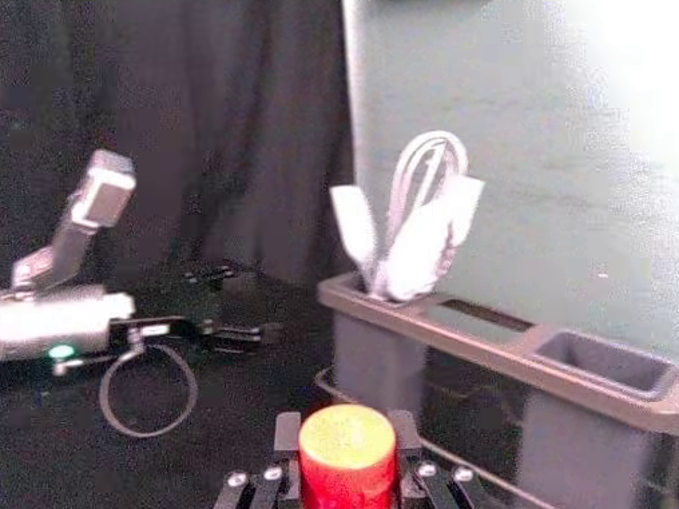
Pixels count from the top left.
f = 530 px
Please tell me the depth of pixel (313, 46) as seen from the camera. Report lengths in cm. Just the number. 94.4
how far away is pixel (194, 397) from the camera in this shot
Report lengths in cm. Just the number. 51.4
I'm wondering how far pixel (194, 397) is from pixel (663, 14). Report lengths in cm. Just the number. 73.0
